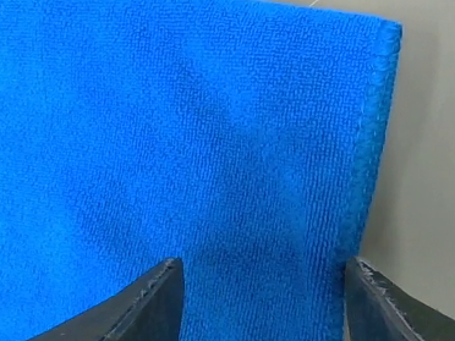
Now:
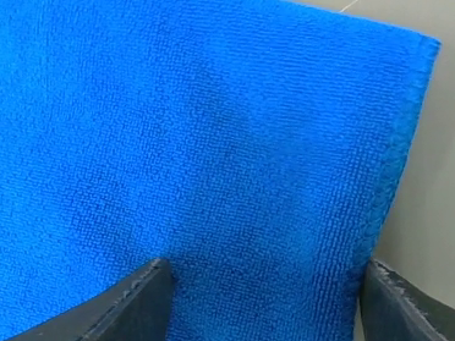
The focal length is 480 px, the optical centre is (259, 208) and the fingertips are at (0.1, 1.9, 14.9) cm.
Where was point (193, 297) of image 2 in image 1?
[194, 283]
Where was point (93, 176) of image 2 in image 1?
[93, 177]
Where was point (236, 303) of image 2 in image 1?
[233, 285]
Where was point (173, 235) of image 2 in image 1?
[169, 224]
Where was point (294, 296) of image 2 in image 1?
[288, 274]
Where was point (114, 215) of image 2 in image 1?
[114, 211]
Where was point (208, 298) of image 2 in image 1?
[208, 283]
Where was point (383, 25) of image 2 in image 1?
[345, 14]
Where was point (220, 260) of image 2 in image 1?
[216, 246]
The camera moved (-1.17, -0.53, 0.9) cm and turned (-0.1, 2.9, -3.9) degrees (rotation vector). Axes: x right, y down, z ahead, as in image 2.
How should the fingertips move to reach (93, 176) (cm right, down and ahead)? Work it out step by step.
Same point in image 1: (93, 177)
Lens distortion: small
With the camera's turn undone = (93, 177) rotated by (0.1, -2.9, 3.9) degrees = (68, 163)
Disparity in x = 68 - 93 = -25 px
Pixels from centre = 68 - 259 = -191 px
Depth = (focal length · move right - pixels from centre · move ahead) / disparity = (480 · (-1.17) - (-191) · 0.9) / (-25) = (-561.6 - (-171.9)) / (-25) = -389.7 / (-25) = 15.6 cm
Right of the camera = (x - centre x) · depth / focal length = (93 - 259) · 15.6 / 480 = -5.4 cm
Down from the camera = (y - centre y) · depth / focal length = (176 - 208) · 15.6 / 480 = -1.0 cm
Offset = (right, down, depth) - fingertips = (-5.4, -1.0, 15.6) - (0.1, 1.9, 14.9) = (-5.5, -2.9, 0.7) cm
Between the fingers? no
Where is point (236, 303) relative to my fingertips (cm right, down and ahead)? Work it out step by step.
Same point in image 1: (233, 285)
Lens distortion: small
With the camera's turn undone = (233, 285) rotated by (0.1, -2.9, 3.9) degrees = (203, 282)
Disparity in x = 203 - 236 = -33 px
Pixels from centre = 203 - 259 = -56 px
Depth = (focal length · move right - pixels from centre · move ahead) / disparity = (480 · (-1.17) - (-56) · 0.9) / (-33) = (-561.6 - (-50.4)) / (-33) = -511.2 / (-33) = 15.5 cm
Right of the camera = (x - centre x) · depth / focal length = (236 - 259) · 15.5 / 480 = -0.7 cm
Down from the camera = (y - centre y) · depth / focal length = (303 - 208) · 15.5 / 480 = 3.1 cm
Offset = (right, down, depth) - fingertips = (-0.7, 3.1, 15.5) - (0.1, 1.9, 14.9) = (-0.8, 1.2, 0.6) cm
Between the fingers? maybe
